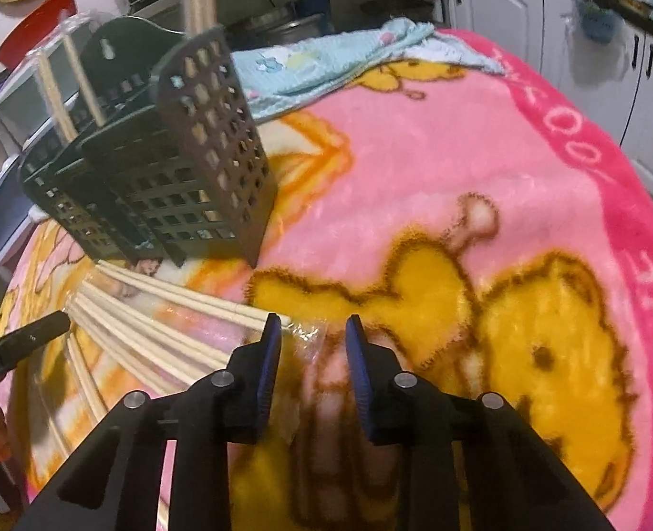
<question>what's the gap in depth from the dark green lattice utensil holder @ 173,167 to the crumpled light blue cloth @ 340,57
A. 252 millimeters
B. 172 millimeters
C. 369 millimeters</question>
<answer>B</answer>
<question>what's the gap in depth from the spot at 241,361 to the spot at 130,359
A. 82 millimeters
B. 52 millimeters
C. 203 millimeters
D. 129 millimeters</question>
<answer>B</answer>
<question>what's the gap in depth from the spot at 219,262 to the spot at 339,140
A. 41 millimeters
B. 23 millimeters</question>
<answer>A</answer>
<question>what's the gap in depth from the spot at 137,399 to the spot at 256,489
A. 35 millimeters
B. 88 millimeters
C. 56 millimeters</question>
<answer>A</answer>
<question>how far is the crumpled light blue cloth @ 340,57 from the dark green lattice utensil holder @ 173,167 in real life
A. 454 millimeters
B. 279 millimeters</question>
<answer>B</answer>
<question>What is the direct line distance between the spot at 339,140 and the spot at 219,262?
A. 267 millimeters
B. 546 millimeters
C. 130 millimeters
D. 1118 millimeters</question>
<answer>C</answer>
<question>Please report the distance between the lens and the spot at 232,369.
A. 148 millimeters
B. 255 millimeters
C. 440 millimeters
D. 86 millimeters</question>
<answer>D</answer>
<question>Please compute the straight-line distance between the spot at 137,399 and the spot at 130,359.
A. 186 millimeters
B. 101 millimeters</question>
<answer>B</answer>
